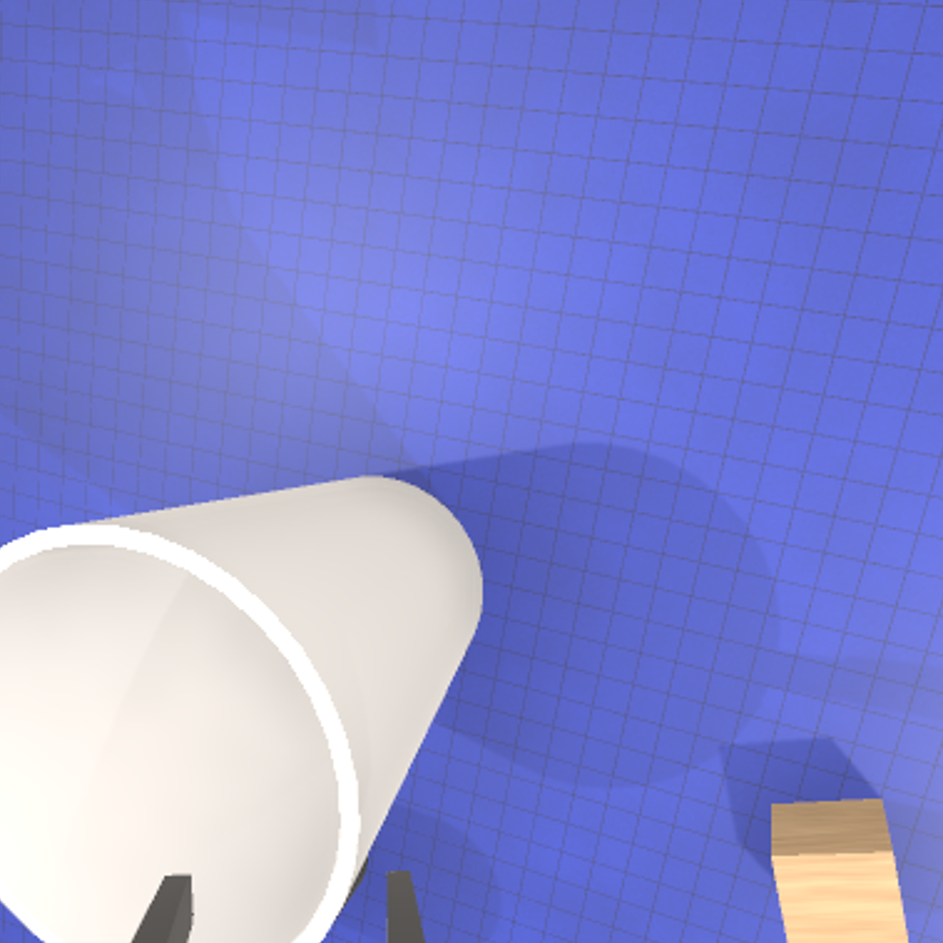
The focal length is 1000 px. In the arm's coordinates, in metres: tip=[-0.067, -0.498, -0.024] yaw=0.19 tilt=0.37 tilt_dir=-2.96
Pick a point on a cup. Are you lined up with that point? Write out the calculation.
Cup: pixel (195, 715)
Going straight down, the gripper lands at: (357, 807)
Error right in the picture ≈ -0.061 m
Error up in the picture ≈ -0.014 m (measured parallel to the ground, though from here the point appears above the landing spot)
Picture right, in the arm's axes = (cos(yaw), sin(yaw)) = (cos(0.19), sin(0.19)) = (0.982, 0.189)
Picture up, in the arm's axes = (-sin(yaw), cos(yaw)) = (-0.189, 0.982)
Move = error right · picture right + error up · picture up = -0.061 · (0.982, 0.189) + (-0.014) · (-0.189, 0.982) = (-0.057, -0.025) m
Target = tip + move = (-0.067, -0.498) + (-0.057, -0.025) = (-0.124, -0.523) m
Length of the move = √((-0.057)² + (-0.025)²) = 0.062 m
Lined up (within 0.02 m)? 0.062 ≥ 0.02, so no
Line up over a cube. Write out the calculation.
Cube: pixel (837, 879)
Going straight down, the gripper lands at: (357, 807)
Error right in the picture ≈ 0.078 m
Error up in the picture ≈ -0.044 m
Picture right, in the arm's axes = (cos(yaw), sin(yaw)) = (cos(0.19), sin(0.19)) = (0.982, 0.189)
Picture up, in the arm's axes = (-sin(yaw), cos(yaw)) = (-0.189, 0.982)
Move = error right · picture right + error up · picture up = 0.078 · (0.982, 0.189) + (-0.044) · (-0.189, 0.982) = (0.085, -0.028) m
Target = tip + move = (-0.067, -0.498) + (0.085, -0.028) = (0.018, -0.526) m
Length of the move = √(0.085² + (-0.028)²) = 0.089 m
Lined up before the move (within 0.02 m)? 0.089 ≥ 0.02, so no
